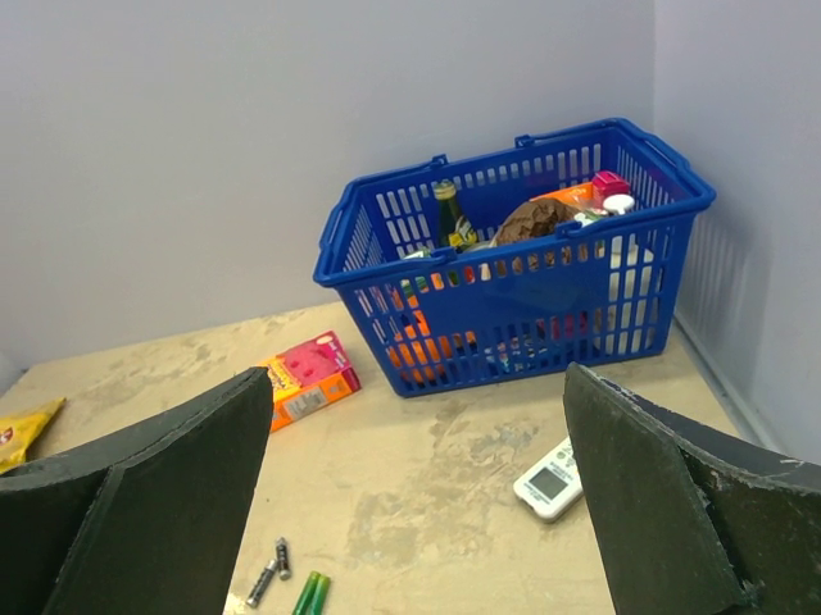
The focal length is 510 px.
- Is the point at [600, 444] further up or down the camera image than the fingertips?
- Down
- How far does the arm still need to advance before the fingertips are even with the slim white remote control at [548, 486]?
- Roughly 3.8 in
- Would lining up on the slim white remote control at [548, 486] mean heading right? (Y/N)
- Y
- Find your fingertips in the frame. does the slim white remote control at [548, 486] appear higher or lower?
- Lower
